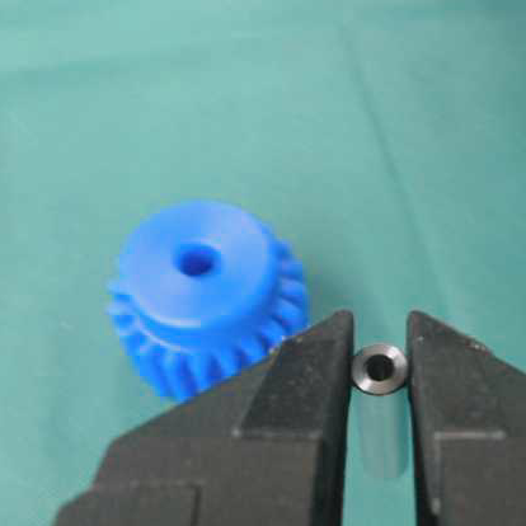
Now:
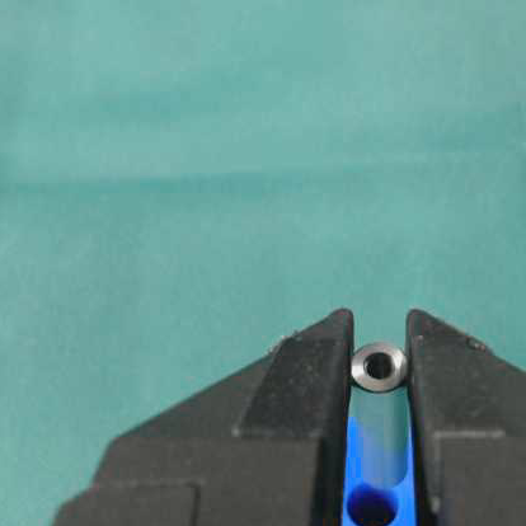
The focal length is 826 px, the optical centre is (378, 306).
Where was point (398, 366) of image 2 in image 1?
moved
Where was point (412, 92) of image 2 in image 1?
out of view
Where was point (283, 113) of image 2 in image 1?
[135, 11]
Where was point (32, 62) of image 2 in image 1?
out of view
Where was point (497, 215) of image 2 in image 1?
[324, 74]
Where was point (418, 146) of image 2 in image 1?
[255, 28]
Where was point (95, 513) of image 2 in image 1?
on the gripper
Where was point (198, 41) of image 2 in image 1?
out of view
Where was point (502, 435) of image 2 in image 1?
on the gripper
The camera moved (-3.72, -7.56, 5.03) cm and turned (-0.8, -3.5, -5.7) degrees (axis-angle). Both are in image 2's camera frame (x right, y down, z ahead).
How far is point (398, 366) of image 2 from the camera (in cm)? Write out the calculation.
Same point in image 1: it moved, so can't triangulate
Depth: about 15.2 cm
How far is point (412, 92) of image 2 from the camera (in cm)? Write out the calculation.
Same point in image 1: out of view, so can't triangulate
Depth: about 36.0 cm
